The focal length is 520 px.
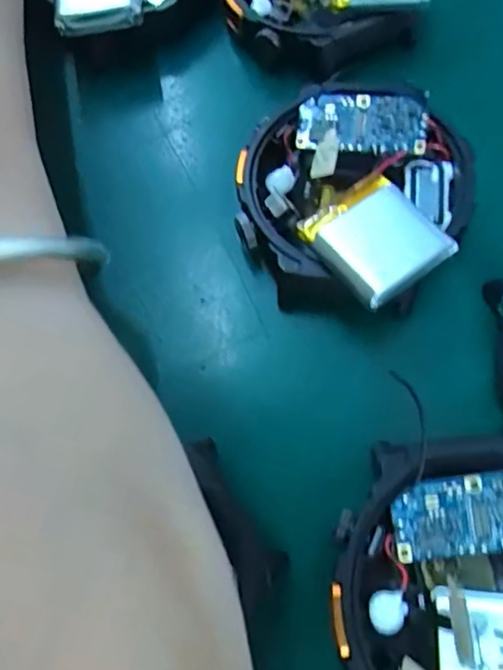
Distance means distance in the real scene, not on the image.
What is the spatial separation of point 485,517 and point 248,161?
0.08 meters

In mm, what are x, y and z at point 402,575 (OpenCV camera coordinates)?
(25, 40, 86)

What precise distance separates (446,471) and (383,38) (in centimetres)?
10.4

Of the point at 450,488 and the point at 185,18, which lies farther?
the point at 185,18

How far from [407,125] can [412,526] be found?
80mm

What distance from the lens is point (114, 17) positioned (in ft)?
0.41

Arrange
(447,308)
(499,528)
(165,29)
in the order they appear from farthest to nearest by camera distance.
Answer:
(165,29) > (447,308) > (499,528)

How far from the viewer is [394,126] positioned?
112 millimetres

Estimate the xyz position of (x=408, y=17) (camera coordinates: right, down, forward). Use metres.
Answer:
(0.038, -0.076, 0.125)

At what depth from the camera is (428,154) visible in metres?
0.11

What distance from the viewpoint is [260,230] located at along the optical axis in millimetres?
107

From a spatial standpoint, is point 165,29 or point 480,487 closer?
point 480,487

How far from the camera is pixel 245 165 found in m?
0.11

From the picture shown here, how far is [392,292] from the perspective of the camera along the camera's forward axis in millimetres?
95

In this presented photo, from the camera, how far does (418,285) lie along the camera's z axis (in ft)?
0.36

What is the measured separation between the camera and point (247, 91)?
13.2 centimetres

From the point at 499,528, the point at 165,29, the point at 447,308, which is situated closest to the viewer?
the point at 499,528

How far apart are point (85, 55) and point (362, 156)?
7.8 centimetres

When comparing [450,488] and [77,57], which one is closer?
[450,488]

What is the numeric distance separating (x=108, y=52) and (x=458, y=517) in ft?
0.43

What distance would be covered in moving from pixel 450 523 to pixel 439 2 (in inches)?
4.49

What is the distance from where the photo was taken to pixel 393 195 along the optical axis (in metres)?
0.10

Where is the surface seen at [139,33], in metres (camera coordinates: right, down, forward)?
(-0.028, -0.075, 0.130)
